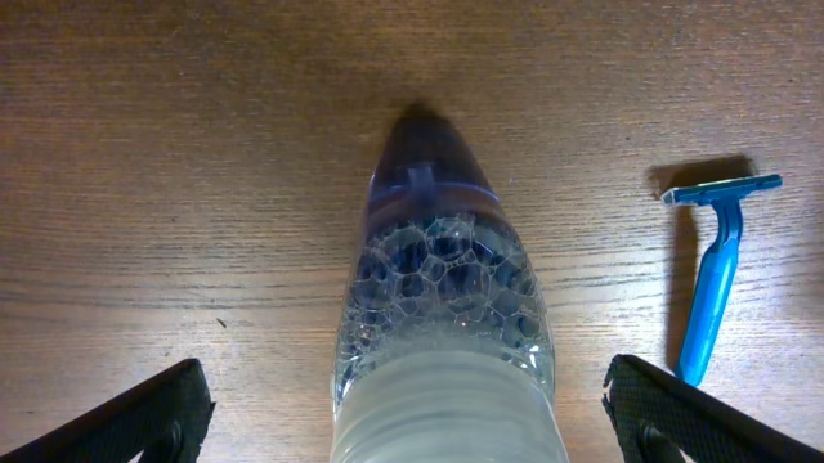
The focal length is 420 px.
Query: In the camera image, if the gripper moves a little to the right, is it moving toward or away from the blue razor at pixel (x=719, y=193)?
Result: toward
Query: Working rightmost-first in the camera view, which should be grasped before the other, the bottle at pixel (x=473, y=319) or the blue razor at pixel (x=719, y=193)?
Result: the blue razor
Query: If you swept your eyes down from the top edge of the picture, which of the bottle at pixel (x=473, y=319) or the blue razor at pixel (x=719, y=193) would you come to first?
Result: the blue razor
Query: Were both items moved onto the same ray from the camera without changing their distances, which would be the occluder, the bottle at pixel (x=473, y=319) or the blue razor at pixel (x=719, y=193)?
Result: the bottle
